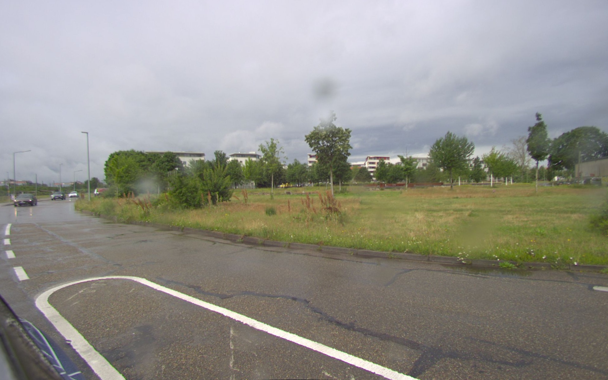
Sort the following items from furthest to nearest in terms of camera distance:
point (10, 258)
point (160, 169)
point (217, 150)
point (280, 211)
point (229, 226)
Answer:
point (217, 150) > point (160, 169) > point (280, 211) > point (229, 226) > point (10, 258)

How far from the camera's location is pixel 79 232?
12.3 m

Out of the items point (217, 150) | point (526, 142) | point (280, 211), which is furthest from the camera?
point (217, 150)

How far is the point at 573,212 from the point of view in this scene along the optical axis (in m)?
13.2

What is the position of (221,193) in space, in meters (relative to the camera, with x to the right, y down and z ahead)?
(-5.33, 0.28, 21.55)

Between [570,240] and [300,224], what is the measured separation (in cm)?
694

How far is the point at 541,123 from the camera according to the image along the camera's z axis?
2611 centimetres

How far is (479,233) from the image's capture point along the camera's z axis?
835 centimetres

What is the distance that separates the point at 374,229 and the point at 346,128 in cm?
1016

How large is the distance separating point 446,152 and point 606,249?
115 ft

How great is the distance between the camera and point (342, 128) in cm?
1858

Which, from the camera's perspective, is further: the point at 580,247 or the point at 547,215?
the point at 547,215

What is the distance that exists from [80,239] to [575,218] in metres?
16.4

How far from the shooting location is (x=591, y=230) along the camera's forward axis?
8.35m

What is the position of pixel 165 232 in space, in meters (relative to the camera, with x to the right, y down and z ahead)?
(-5.19, 1.65, 12.26)

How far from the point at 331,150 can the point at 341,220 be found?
8540 millimetres

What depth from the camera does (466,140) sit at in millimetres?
38991

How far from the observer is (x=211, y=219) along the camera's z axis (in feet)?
44.1

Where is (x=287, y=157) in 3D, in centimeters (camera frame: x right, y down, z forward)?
(-114, -287, 2975)

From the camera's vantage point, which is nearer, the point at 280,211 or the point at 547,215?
the point at 547,215

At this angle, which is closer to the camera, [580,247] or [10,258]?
[580,247]

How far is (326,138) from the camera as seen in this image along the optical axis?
18311 mm

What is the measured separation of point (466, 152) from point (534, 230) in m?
34.7
